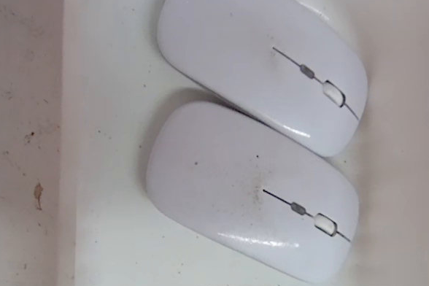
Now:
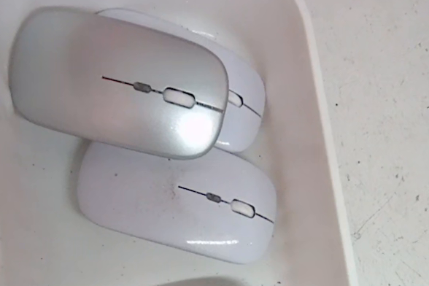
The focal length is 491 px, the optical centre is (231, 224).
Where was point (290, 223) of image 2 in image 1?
[369, 246]
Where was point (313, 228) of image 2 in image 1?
[399, 261]
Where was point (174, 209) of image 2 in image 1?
[254, 215]
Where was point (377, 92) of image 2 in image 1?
out of view
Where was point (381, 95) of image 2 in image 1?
out of view
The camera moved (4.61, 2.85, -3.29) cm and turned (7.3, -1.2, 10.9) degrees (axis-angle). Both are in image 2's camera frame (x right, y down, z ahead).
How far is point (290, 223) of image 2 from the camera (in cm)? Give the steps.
Match in image 1: (369, 246)
Lens distortion: small
Without the rotation = (369, 246) rotated by (-7.3, 1.2, -10.9) degrees = (389, 281)
Parallax in x = 389 − 290 = 99 px
Pixels from centre = 389 − 231 = 158 px
Depth = (focal length × move right − pixels from centre × move ahead) / parallax = (491 × 4.61 − 158 × (-3.29)) / 99 = (2263.51 − (-519.82)) / 99 = 2783.33 / 99 = 28.1 cm
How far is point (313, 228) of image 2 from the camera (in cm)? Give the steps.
Match in image 1: (399, 261)
Lens distortion: small
Without the rotation = (399, 261) rotated by (-7.3, 1.2, -10.9) degrees = (423, 291)
Parallax in x = 423 − 313 = 110 px
Pixels from centre = 423 − 231 = 192 px
Depth = (focal length × move right − pixels from centre × move ahead) / parallax = (491 × 4.61 − 192 × (-3.29)) / 110 = (2263.51 − (-631.68)) / 110 = 2895.19 / 110 = 26.3 cm
